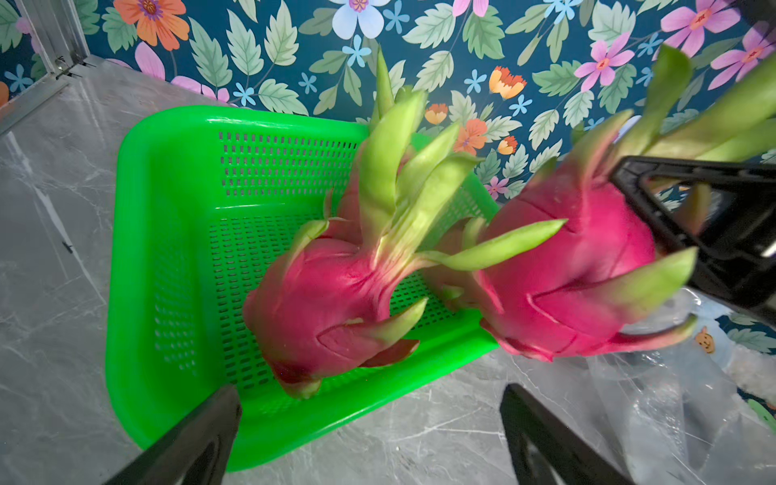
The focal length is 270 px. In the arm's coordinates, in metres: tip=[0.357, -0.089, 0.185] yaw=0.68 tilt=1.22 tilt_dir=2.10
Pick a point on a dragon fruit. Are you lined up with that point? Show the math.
Dragon fruit: pixel (321, 324)
Where the gripper would land if it went straight down: (320, 434)
Error right in the image: about -0.014 m
Error up in the image: about 0.042 m
Image right, in the arm's axes = (cos(yaw), sin(yaw)) = (cos(0.68), sin(0.68)) = (0.778, 0.629)
Image up, in the arm's axes = (-sin(yaw), cos(yaw)) = (-0.629, 0.778)
Move = error right * image right + error up * image up = -0.014 * (0.778, 0.629) + 0.042 * (-0.629, 0.778) = (-0.037, 0.024) m
New position = tip + move = (0.357, -0.089) + (-0.037, 0.024) = (0.320, -0.065) m
Length of the move = sqrt((-0.037)^2 + 0.024^2) = 0.044 m
Lined up (within 0.02 m)? 0.044 >= 0.02, so no
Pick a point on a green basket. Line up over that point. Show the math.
Green basket: pixel (227, 176)
Where the gripper would land if it went straight down: (320, 434)
Error right in the image: about -0.119 m
Error up in the image: about 0.218 m
Image right, in the arm's axes = (cos(yaw), sin(yaw)) = (cos(0.68), sin(0.68)) = (0.778, 0.629)
Image up, in the arm's axes = (-sin(yaw), cos(yaw)) = (-0.629, 0.778)
Move = error right * image right + error up * image up = -0.119 * (0.778, 0.629) + 0.218 * (-0.629, 0.778) = (-0.230, 0.095) m
New position = tip + move = (0.357, -0.089) + (-0.230, 0.095) = (0.127, 0.006) m
Length of the move = sqrt((-0.230)^2 + 0.095^2) = 0.249 m
Lined up to begin with (within 0.02 m)? 0.249 >= 0.02, so no
